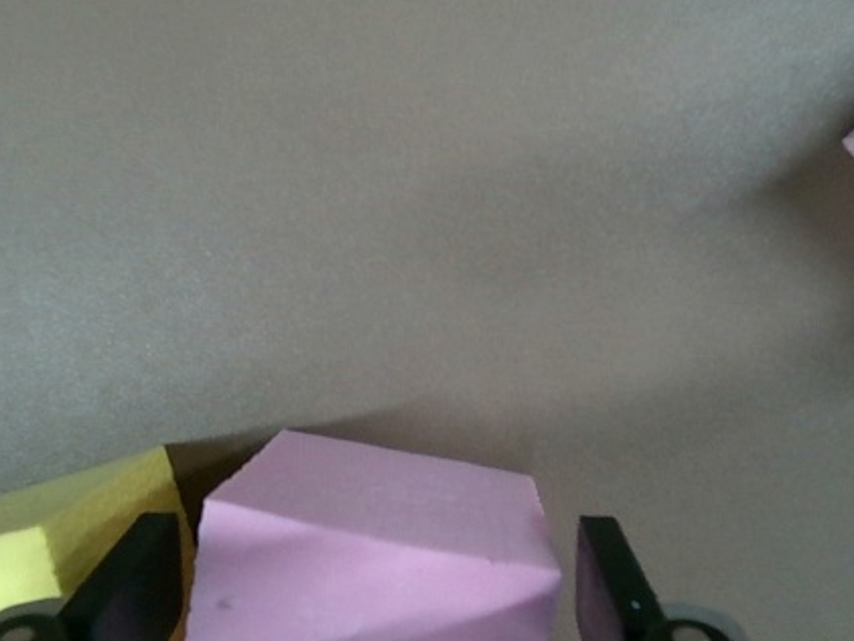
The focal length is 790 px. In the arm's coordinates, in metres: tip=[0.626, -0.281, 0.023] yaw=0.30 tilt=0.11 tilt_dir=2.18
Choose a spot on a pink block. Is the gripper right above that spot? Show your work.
Pink block: at (372, 607)
Going straight down, the gripper lands at: (377, 569)
Gap right in the picture ≈ 0.002 m
Gap up in the picture ≈ 0.004 m
Picture right, in the arm's axes = (cos(yaw), sin(yaw)) = (cos(0.30), sin(0.30)) = (0.955, 0.296)
Picture up, in the arm's axes = (-sin(yaw), cos(yaw)) = (-0.296, 0.955)
Move = gap right × picture right + gap up × picture up = 0.002 × (0.955, 0.296) + 0.004 × (-0.296, 0.955) = (0.001, 0.004) m
New position = tip + move = (0.626, -0.281) + (0.001, 0.004) = (0.627, -0.277) m
Length of the move = √(0.001² + 0.004²) = 0.004 m
Lined up (within 0.02 m)? 0.004 < 0.02, so yes
